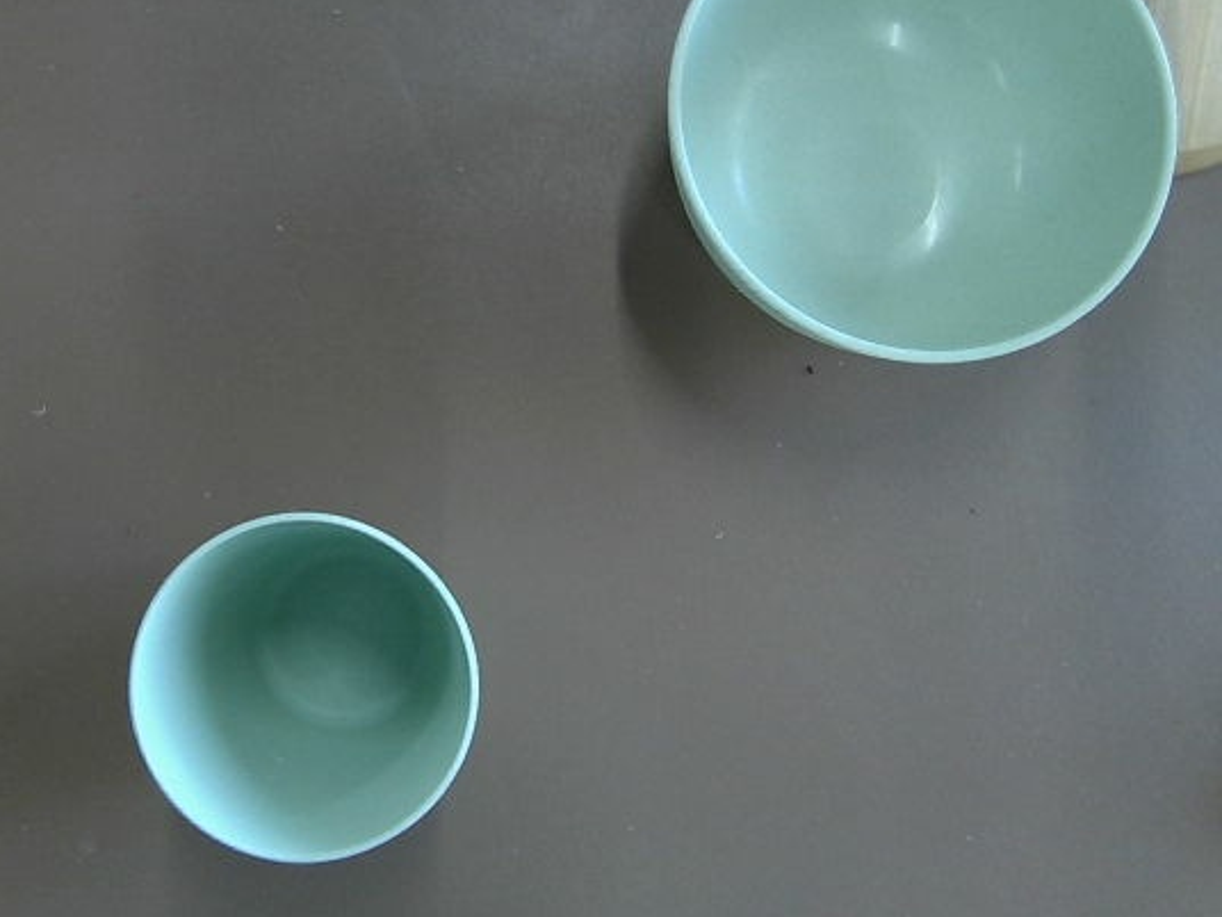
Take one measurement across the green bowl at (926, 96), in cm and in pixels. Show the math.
Real span: about 13.5 cm
Opposite edges: (669, 114), (1175, 114)
Span in pixels = 1175 - 669 = 506 px
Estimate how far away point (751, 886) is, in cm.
31.3
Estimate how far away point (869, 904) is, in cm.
31.3
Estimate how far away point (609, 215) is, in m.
0.33
